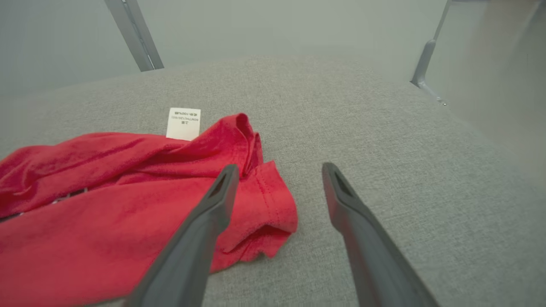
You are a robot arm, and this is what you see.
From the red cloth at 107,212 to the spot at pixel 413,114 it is 301 mm.
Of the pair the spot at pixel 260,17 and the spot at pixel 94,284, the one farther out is the spot at pixel 260,17.
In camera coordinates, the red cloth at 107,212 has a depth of 141 mm.
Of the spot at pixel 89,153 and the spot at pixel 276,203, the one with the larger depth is the spot at pixel 89,153.
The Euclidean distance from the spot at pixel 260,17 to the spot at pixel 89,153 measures 625 mm.
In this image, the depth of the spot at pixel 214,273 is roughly 132 mm.
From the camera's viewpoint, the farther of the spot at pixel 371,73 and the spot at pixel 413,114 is the spot at pixel 371,73.
